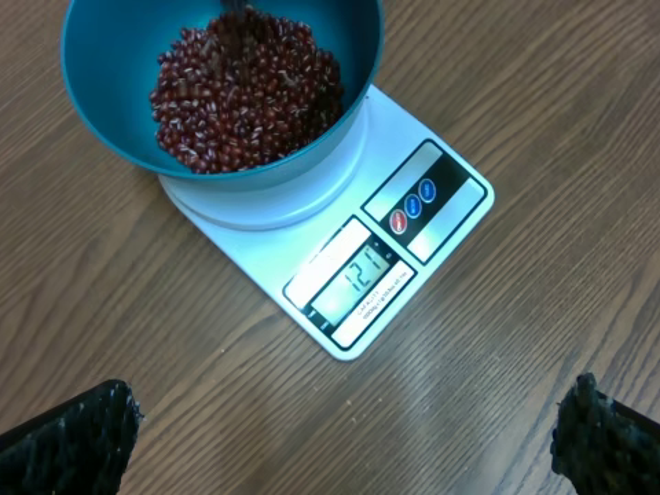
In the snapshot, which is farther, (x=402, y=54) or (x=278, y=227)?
(x=402, y=54)

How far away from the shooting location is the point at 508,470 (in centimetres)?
26.1

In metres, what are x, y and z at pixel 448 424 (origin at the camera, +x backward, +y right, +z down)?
(-0.270, 0.073, 0.109)

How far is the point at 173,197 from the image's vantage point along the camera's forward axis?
29.3 centimetres

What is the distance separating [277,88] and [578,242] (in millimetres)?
221

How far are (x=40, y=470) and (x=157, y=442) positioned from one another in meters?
0.236

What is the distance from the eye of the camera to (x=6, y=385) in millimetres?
297

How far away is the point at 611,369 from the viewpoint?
10.63 inches

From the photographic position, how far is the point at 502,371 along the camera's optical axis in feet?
0.901

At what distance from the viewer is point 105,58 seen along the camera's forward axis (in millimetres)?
258

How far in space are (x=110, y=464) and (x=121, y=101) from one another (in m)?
0.232

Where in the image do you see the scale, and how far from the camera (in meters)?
(385, 255), 0.281 meters

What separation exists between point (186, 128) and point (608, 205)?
28.2cm

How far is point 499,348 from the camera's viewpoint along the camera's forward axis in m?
0.278

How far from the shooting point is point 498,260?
0.292 meters

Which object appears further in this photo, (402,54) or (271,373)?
(402,54)

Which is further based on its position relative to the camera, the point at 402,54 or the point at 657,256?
the point at 402,54

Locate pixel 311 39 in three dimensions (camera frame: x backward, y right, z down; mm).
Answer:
(-292, -12, -136)
